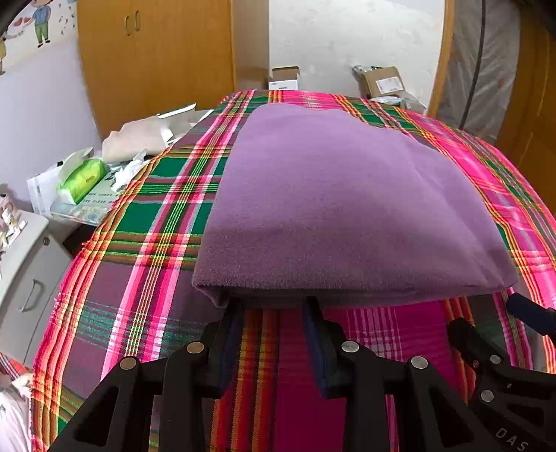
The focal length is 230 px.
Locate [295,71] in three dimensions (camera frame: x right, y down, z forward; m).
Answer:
(0.095, -0.860, 1.063)

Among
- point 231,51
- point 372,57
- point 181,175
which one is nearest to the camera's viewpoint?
point 181,175

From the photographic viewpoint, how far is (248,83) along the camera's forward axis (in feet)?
2.779

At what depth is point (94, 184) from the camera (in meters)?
0.439

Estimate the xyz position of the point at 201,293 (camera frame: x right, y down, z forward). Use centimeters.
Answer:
(-4.7, 4.1, 13.2)

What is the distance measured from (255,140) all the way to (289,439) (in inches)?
8.08

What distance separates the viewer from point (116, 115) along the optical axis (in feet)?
2.680

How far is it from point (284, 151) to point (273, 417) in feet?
0.547

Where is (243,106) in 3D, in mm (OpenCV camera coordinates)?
(-63, -225, 388)

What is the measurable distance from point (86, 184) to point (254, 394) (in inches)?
23.42

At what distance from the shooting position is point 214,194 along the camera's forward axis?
0.650 feet

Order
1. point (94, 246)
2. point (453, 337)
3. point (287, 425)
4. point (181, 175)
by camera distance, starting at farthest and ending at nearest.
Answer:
point (181, 175)
point (94, 246)
point (453, 337)
point (287, 425)

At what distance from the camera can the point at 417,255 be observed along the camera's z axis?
0.104 metres

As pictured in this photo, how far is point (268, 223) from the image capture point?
11.9 centimetres

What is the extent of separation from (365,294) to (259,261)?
55 mm

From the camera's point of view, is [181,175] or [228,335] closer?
[228,335]

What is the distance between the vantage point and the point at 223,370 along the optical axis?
6.6cm

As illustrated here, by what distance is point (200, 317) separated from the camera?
12.1 cm

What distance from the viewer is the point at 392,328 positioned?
0.390 feet

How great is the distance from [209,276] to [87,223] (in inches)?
17.98

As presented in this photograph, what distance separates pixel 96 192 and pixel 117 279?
45.2 centimetres

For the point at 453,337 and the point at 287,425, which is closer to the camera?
the point at 287,425
